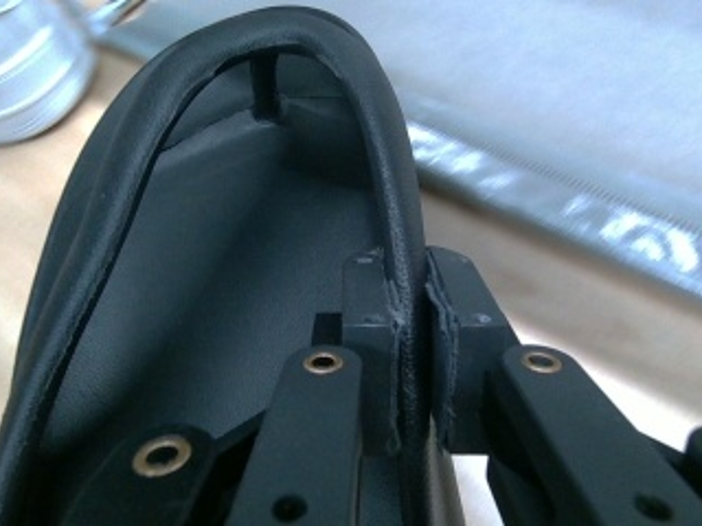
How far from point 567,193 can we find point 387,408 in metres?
0.149

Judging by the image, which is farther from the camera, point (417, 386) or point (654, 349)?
point (654, 349)

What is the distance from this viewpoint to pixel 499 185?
198 mm

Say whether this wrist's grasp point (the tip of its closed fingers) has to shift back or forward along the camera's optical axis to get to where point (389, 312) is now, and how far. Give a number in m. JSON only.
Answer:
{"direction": "back", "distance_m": 0.029}

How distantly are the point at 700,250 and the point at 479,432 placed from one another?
145mm

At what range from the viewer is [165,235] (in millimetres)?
154

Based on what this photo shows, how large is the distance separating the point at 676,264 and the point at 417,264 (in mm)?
129

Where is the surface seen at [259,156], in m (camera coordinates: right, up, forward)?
(-0.032, 0.038, 0.170)

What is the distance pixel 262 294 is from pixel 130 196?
0.062m

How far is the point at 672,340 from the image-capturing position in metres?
0.162

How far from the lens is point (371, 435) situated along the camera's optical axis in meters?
0.079

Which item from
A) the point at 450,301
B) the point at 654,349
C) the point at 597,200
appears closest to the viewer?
the point at 450,301

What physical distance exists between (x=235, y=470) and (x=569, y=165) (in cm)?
18.6

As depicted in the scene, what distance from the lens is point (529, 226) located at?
19.2 cm

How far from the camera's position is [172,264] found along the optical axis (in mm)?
149

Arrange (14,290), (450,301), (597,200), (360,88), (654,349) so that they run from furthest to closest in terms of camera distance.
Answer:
1. (14,290)
2. (597,200)
3. (654,349)
4. (360,88)
5. (450,301)

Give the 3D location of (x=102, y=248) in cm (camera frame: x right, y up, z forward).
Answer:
(-4.9, 0.3, 9.6)

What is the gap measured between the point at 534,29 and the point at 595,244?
13.2cm

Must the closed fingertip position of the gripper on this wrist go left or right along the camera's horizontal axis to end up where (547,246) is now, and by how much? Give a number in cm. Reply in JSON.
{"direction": "right", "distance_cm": 6.6}

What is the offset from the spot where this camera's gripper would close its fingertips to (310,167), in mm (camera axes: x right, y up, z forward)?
(-26, 40, 57)

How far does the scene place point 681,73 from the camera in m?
0.214

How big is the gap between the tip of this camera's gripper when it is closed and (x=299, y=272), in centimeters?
5.3

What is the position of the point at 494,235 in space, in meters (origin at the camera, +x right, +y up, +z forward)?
(0.059, 0.011, 0.194)

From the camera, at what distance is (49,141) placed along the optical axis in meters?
0.269

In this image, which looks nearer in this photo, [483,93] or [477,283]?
[477,283]

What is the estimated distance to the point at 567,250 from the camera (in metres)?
0.185

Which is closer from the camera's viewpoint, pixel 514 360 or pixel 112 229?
pixel 514 360
